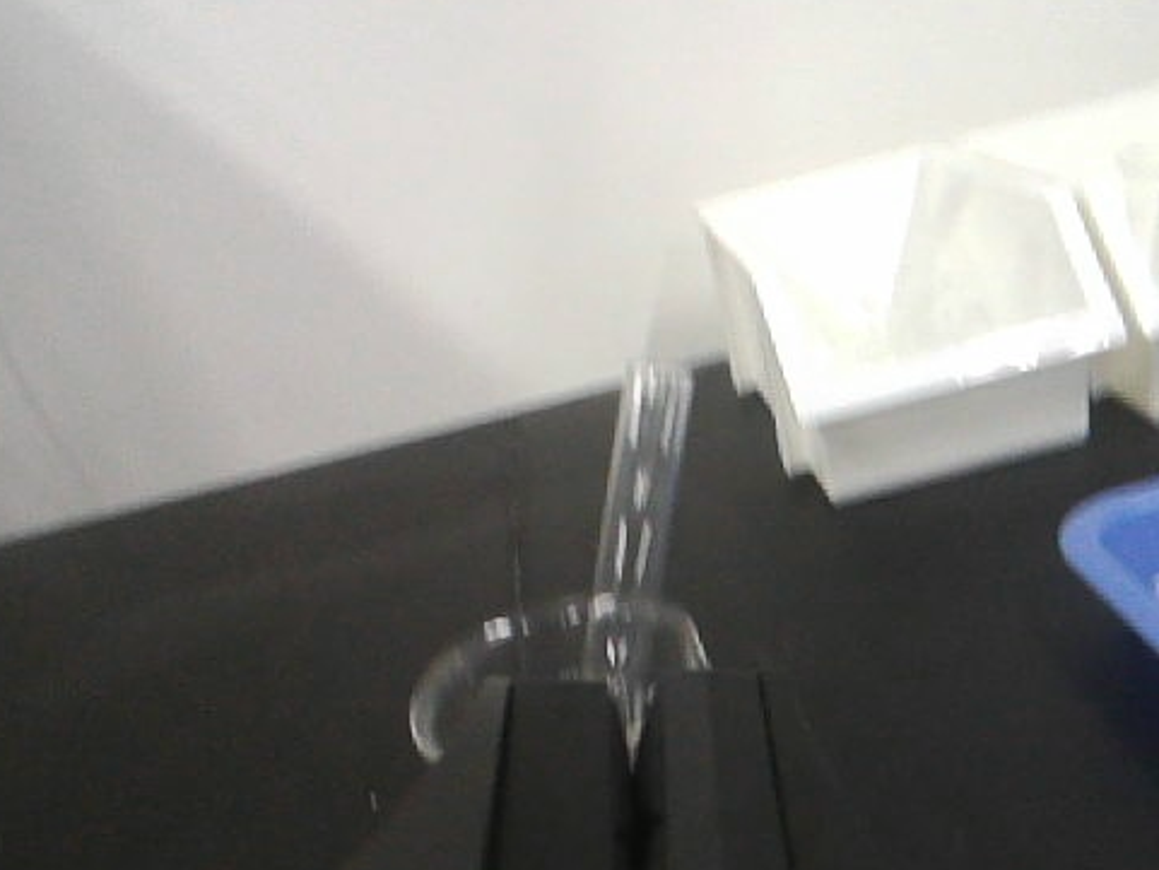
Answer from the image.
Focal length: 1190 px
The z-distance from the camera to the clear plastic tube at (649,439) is 32 cm.
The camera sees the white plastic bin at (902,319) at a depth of 73 cm.
